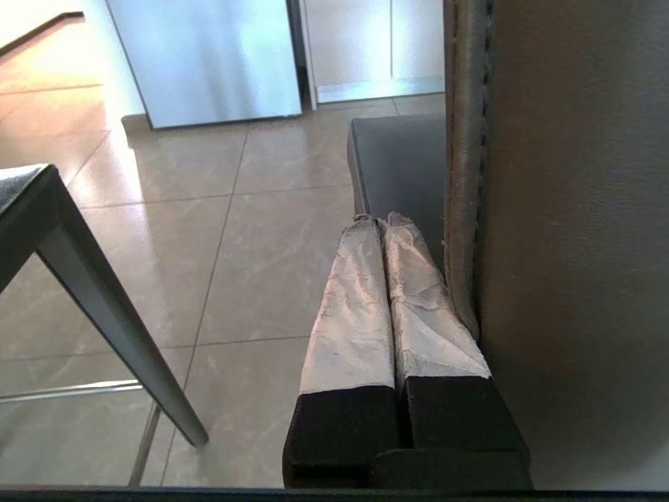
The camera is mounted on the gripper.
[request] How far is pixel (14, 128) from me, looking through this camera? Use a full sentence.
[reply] The image puts pixel (14, 128) at a depth of 2.16 m.
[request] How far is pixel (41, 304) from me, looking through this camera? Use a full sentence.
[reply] The image puts pixel (41, 304) at a depth of 1.21 m.
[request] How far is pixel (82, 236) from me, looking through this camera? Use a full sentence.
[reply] The image puts pixel (82, 236) at a depth of 0.54 m.
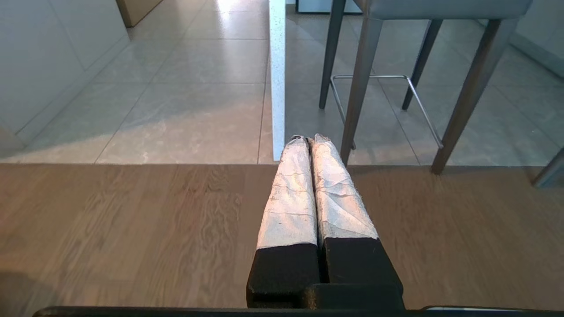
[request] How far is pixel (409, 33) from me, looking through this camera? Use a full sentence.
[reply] The image puts pixel (409, 33) at a depth of 2.12 m.
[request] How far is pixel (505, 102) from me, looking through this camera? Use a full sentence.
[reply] The image puts pixel (505, 102) at a depth of 1.44 m.
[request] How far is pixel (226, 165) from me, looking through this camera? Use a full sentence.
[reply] The image puts pixel (226, 165) at a depth of 1.10 m.
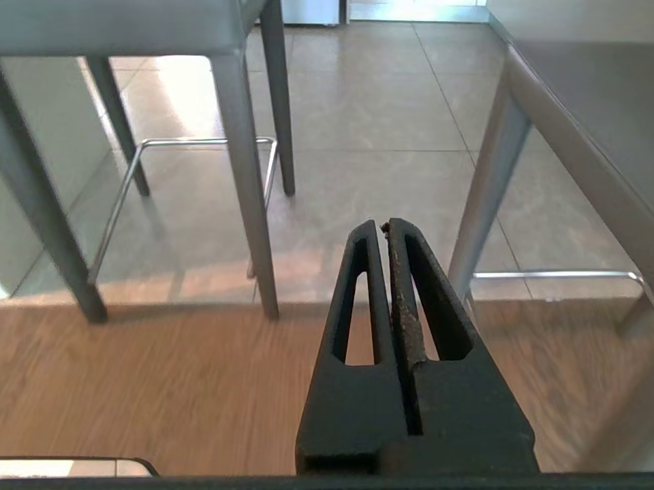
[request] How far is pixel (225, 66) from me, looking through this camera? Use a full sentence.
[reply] The image puts pixel (225, 66) at a depth of 0.58 m.
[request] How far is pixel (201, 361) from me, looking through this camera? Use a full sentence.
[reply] The image puts pixel (201, 361) at a depth of 0.88 m.
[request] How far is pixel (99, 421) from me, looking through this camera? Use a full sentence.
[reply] The image puts pixel (99, 421) at a depth of 0.79 m.
